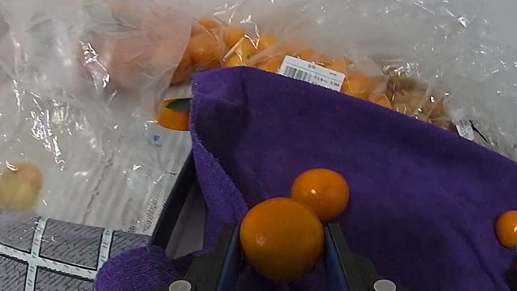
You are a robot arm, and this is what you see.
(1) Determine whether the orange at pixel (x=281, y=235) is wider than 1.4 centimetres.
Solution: Yep.
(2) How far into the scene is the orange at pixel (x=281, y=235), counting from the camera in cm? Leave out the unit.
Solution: 10.3
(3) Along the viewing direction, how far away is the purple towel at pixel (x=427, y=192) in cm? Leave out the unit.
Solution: 22.1
